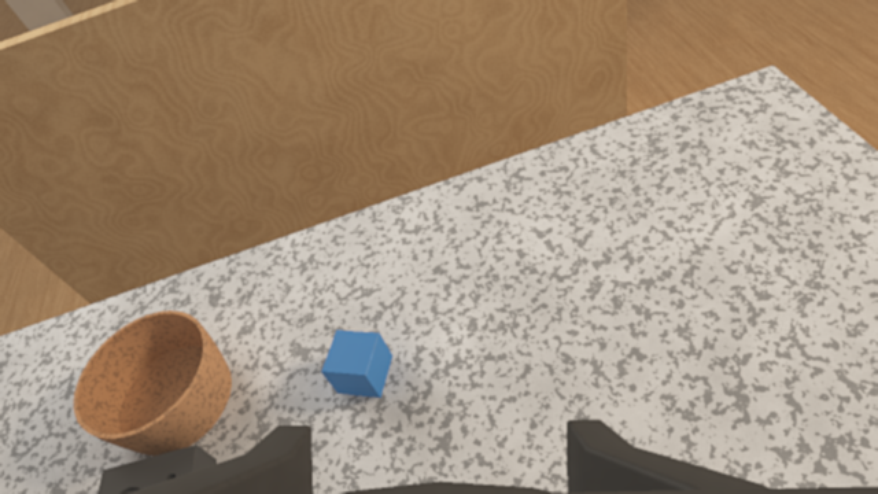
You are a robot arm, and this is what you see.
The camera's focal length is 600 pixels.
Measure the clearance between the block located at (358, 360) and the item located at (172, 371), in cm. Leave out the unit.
7.7

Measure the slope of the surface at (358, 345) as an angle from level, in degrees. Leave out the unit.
0

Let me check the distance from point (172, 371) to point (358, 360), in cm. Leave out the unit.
15.9

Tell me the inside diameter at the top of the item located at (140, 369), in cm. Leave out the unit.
8.9

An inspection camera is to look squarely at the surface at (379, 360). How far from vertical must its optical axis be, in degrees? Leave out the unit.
89

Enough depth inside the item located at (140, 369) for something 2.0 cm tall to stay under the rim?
yes

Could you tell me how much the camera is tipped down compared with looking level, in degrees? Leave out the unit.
48

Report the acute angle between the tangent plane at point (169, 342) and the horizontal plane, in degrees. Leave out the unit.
80

